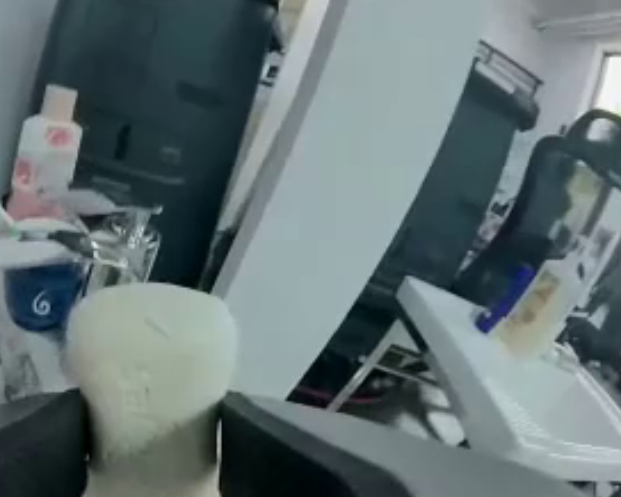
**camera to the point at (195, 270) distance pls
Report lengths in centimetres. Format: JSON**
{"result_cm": 92.1}

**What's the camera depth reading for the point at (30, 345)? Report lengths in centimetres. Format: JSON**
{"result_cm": 22.0}

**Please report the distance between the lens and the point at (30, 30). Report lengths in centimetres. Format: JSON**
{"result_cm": 63.2}

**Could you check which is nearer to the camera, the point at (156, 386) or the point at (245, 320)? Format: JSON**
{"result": "point at (156, 386)"}

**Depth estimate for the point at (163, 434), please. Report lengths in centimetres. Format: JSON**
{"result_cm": 8.6}

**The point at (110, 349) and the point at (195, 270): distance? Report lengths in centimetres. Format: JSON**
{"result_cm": 88.4}

